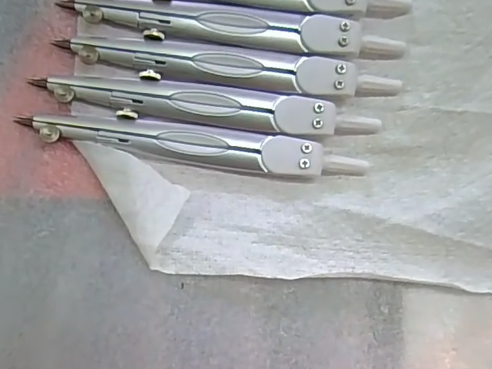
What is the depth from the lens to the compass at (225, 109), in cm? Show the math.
Edges: (26, 80), (381, 127)
Physical size parallel to the image plane ≈ 13.4 cm
Size in pixels = √((381 − 26)² + (127 − 80)²) = 358 px
Focal length ≈ 480 px
Depth = focal length × physical size / size in pixels = 480 × 13.4 / 358 = 18.0 cm
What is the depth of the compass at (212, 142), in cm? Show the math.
Edges: (16, 121), (369, 165)
Physical size parallel to the image plane ≈ 13.2 cm
Size in pixels = √((369 − 16)² + (165 − 121)²) = 356 px
Depth = focal length × physical size / size in pixels = 480 × 13.2 / 356 = 17.8 cm
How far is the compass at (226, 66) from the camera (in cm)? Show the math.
Edges: (51, 44), (402, 83)
Physical size parallel to the image plane ≈ 13.4 cm
Size in pixels = √((402 − 51)² + (83 − 44)²) = 353 px
Depth = focal length × physical size / size in pixels = 480 × 13.4 / 353 = 18.2 cm
